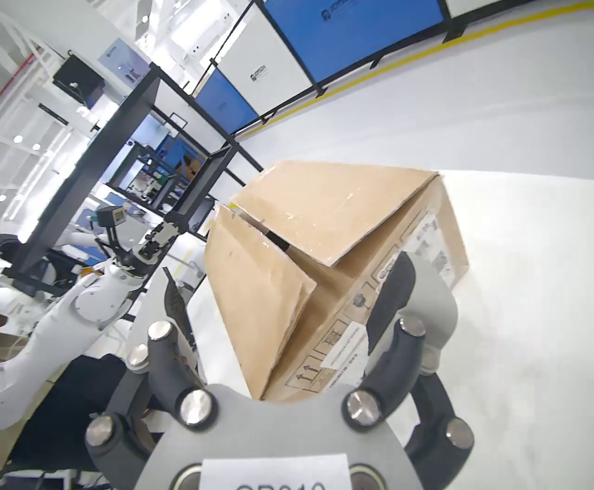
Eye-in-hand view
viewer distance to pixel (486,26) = 137 cm
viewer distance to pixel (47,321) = 41 cm
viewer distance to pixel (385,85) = 186 cm
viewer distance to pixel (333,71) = 237 cm
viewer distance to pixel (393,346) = 7 cm
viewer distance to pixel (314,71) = 245 cm
